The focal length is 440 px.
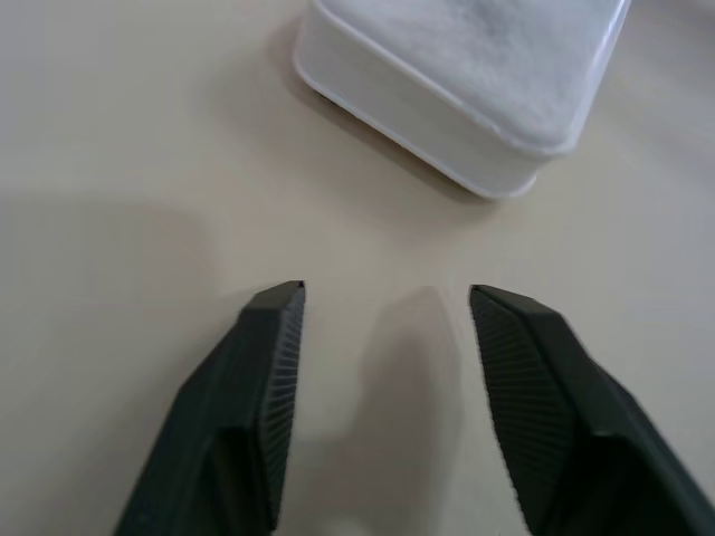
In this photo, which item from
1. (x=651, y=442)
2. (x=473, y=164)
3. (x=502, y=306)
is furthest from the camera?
(x=473, y=164)

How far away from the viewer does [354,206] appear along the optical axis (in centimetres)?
12.2

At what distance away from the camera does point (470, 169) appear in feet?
0.395

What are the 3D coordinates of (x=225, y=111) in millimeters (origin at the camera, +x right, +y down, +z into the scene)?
(-37, -44, 121)

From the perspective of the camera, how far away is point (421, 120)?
11.5 centimetres

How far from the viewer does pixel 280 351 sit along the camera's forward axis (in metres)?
0.072

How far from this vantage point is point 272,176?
0.118 meters

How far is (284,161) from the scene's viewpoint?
0.121 metres

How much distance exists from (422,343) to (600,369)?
0.152 feet

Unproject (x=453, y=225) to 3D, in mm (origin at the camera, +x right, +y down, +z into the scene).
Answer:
(28, -13, 128)

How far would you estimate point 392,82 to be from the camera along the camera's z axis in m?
0.109

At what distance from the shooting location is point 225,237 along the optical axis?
10.7 cm

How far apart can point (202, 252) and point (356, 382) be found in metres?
0.047

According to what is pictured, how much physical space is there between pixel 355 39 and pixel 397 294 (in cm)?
6.3

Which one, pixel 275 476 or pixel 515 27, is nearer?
pixel 275 476

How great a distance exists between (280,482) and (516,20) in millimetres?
124

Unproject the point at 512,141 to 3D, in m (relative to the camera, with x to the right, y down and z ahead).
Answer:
(0.038, -0.032, 0.107)

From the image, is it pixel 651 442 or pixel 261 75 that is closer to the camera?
pixel 651 442

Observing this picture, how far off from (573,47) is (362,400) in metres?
0.109

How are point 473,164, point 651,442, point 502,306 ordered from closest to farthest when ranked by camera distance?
point 651,442 < point 502,306 < point 473,164

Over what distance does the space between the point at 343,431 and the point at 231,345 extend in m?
0.036

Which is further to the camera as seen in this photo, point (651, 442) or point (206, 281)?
point (206, 281)

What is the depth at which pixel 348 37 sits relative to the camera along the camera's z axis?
10.5 cm
